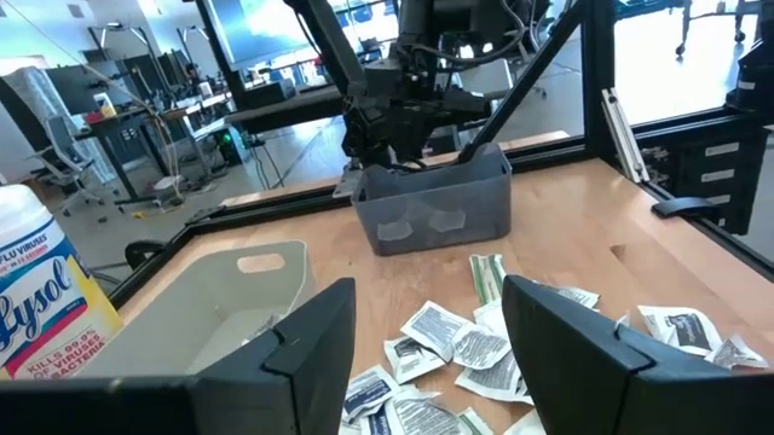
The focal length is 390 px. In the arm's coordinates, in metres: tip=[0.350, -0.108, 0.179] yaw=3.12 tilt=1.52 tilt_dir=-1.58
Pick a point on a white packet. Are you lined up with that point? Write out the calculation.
White packet: pixel (681, 326)
Spot straight below the gripper: below the picture
Error right in the picture ~ 0.180 m
Error up in the picture ~ 0.144 m
Picture right, in the arm's axes = (cos(yaw), sin(yaw)) = (cos(3.12), sin(3.12)) = (-1.000, 0.022)
Picture up, in the arm's axes = (-sin(yaw), cos(yaw)) = (-0.022, -1.000)
Move = error right * picture right + error up * picture up = 0.180 * (-1.000, 0.022) + 0.144 * (-0.022, -1.000) = (-0.183, -0.140) m
Target = tip + move = (0.350, -0.108) + (-0.183, -0.140) = (0.167, -0.248) m
Length of the move = sqrt((-0.183)**2 + (-0.140)**2) = 0.230 m
Lined up (within 0.02 m)? 0.230 >= 0.02, so no
